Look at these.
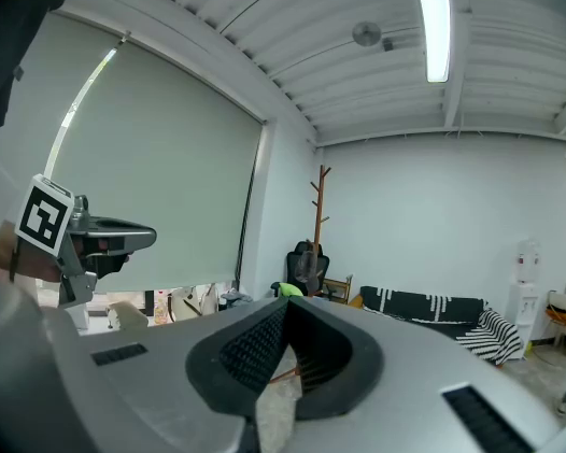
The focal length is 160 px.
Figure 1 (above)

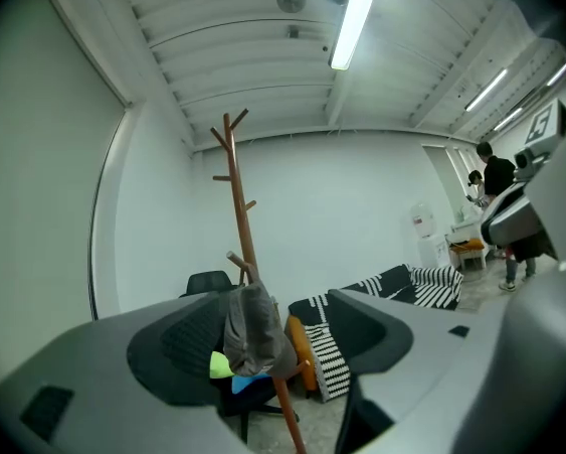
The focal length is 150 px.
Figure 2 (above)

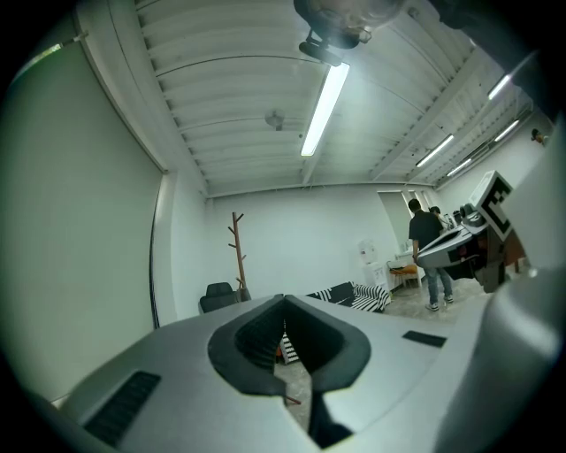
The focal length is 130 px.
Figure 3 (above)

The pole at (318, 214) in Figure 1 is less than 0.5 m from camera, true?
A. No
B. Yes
A. No
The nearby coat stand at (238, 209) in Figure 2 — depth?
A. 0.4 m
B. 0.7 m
A. 0.4 m
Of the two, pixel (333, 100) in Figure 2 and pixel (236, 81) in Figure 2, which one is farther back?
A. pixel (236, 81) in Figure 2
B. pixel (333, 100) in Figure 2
B. pixel (333, 100) in Figure 2
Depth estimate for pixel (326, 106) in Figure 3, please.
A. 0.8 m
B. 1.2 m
B. 1.2 m
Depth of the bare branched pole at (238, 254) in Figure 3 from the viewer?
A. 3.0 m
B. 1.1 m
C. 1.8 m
B. 1.1 m
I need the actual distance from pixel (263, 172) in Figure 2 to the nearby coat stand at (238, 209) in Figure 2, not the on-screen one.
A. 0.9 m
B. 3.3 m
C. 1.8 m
C. 1.8 m
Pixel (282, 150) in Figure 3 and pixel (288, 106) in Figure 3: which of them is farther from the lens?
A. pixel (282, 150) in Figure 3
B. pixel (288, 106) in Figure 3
A. pixel (282, 150) in Figure 3
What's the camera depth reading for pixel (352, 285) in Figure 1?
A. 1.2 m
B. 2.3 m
B. 2.3 m
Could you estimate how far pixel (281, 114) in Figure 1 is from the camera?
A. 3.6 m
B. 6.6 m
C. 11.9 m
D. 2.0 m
D. 2.0 m
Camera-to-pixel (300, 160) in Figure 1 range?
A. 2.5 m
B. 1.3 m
A. 2.5 m
